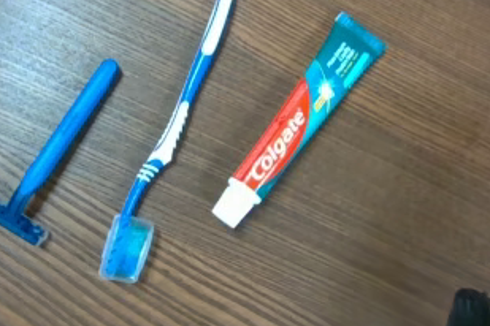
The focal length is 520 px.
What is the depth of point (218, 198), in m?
0.301
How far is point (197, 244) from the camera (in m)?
0.298
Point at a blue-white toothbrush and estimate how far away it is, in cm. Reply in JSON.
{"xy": [129, 239], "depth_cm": 28.1}
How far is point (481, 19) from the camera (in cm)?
32.2
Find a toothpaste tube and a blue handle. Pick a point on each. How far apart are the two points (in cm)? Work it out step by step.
Toothpaste tube: at (351, 51), depth ≈ 30.6 cm
Blue handle: at (100, 83), depth ≈ 29.5 cm
Gap in the image plane ≈ 14.8 cm
Depth gap = 30.6 − 29.5 = 1.1 cm
Straight-line distance = √(gap in the image plane² + depth gap²) = √(14.8² + 1.1²) = 14.8 cm
